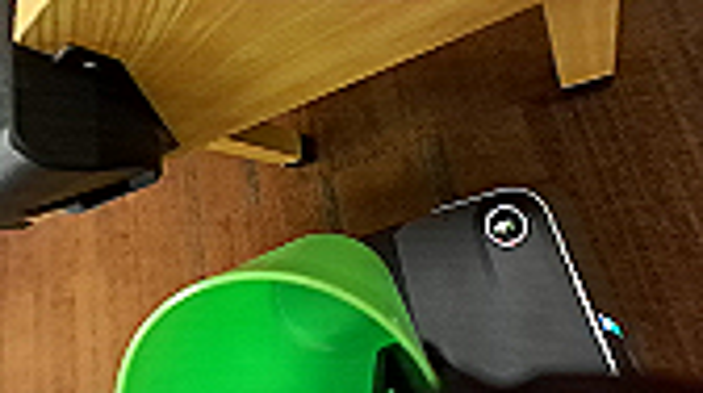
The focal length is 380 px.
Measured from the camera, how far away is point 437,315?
53.8cm

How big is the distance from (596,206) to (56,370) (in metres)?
2.57

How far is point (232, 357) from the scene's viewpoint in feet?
0.56

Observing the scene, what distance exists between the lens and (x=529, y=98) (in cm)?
75.8

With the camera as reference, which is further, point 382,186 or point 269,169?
point 269,169

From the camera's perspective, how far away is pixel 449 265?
0.54m

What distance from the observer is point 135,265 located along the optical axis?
160.1 centimetres

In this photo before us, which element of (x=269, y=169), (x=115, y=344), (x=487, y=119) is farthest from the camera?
(x=115, y=344)

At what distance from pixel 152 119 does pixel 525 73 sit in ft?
2.44

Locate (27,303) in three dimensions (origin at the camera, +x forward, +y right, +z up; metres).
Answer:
(2.331, -2.001, -0.663)

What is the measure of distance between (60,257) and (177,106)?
2.41 m

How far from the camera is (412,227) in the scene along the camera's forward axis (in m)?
0.59

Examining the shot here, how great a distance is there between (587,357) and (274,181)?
0.92 metres

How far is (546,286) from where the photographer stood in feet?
1.51

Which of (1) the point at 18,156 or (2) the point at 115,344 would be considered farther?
(2) the point at 115,344

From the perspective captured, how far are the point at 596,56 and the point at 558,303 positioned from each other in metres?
0.40

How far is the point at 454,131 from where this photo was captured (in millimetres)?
844

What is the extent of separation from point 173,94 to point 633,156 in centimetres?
74.1

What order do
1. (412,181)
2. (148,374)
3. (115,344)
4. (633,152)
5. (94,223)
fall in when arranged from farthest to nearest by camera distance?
(94,223) > (115,344) > (412,181) > (633,152) > (148,374)

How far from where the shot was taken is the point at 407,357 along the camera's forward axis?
0.13 meters

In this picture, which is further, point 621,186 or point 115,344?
point 115,344

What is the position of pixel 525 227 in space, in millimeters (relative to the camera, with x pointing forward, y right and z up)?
(478, 221, -40)

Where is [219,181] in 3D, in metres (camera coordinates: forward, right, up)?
(1.317, -0.456, 0.051)
